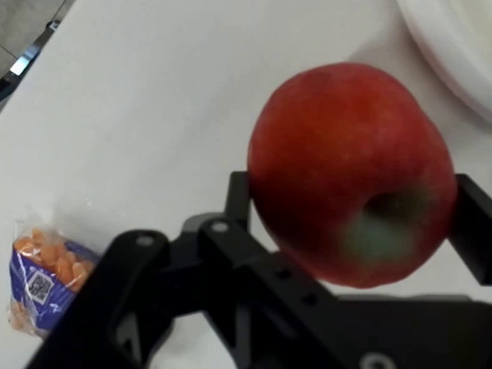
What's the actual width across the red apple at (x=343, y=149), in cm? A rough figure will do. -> 6 cm
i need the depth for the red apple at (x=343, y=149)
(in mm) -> 122 mm
